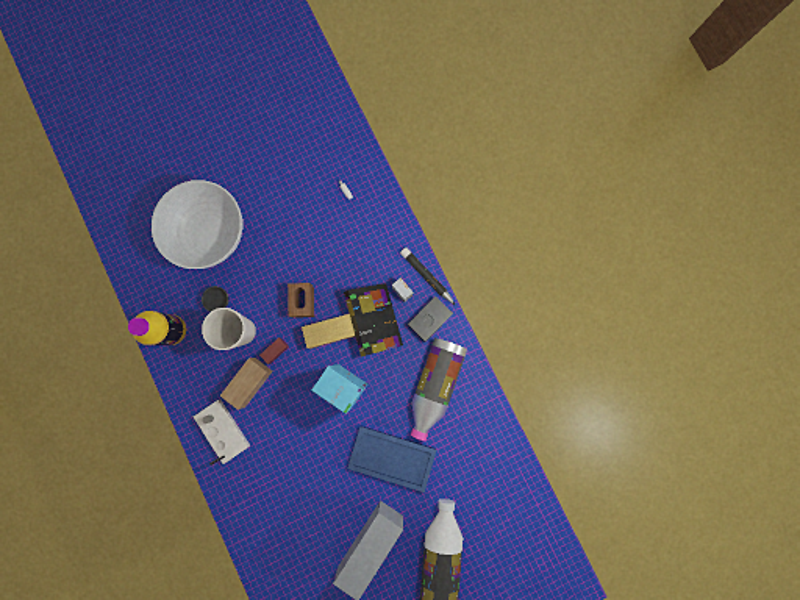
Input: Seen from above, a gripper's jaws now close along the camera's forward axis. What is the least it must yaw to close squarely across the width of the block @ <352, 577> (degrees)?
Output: around 57°
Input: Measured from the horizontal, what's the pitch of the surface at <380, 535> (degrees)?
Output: around 0°
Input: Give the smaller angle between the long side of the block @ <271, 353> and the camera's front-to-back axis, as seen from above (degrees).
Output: around 48°
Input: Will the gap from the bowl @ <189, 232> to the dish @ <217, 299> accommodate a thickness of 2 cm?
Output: yes
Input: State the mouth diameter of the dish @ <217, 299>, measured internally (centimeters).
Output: around 5 cm
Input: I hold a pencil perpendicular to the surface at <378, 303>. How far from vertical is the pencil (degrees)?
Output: around 32°
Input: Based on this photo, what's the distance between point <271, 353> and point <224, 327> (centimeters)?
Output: around 10 cm
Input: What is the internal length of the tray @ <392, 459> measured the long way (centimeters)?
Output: around 13 cm
